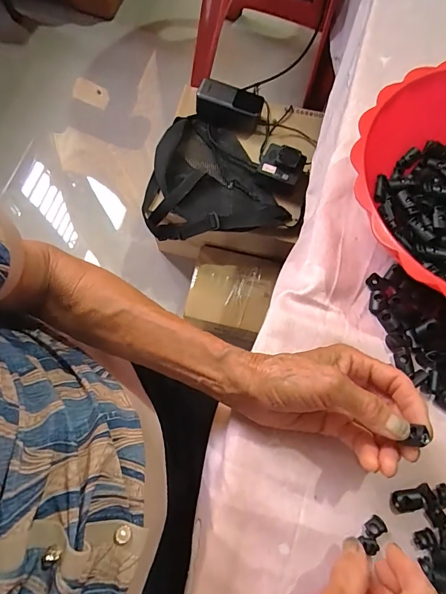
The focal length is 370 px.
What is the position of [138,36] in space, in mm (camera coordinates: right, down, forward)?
(-265, -818, 1161)

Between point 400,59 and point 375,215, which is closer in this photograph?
point 375,215

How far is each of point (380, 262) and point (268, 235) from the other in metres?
0.368

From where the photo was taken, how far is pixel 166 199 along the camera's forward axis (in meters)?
0.701

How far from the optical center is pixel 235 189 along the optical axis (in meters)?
0.745

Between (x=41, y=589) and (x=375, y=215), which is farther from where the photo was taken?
(x=375, y=215)

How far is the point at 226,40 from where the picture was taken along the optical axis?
1.260 metres

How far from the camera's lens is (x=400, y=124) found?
371 mm

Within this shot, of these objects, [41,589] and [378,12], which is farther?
[378,12]

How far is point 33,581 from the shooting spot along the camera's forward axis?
23.2 centimetres

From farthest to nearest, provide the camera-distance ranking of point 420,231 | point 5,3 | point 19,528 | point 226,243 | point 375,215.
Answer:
point 5,3
point 226,243
point 420,231
point 375,215
point 19,528

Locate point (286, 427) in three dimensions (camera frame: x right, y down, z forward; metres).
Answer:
(0.050, 0.103, 0.293)

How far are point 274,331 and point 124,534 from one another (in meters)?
0.194

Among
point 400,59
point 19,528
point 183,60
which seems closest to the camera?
point 19,528

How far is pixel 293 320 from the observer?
340 millimetres

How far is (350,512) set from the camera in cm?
29.1

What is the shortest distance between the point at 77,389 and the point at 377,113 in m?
0.365

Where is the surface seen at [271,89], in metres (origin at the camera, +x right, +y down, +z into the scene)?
(0.113, -0.483, 0.861)

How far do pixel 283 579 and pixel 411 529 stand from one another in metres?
0.107

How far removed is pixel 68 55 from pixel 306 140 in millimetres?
920

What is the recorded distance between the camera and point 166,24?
115.6 cm

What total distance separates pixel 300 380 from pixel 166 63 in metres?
1.351

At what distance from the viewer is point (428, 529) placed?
11.38 inches
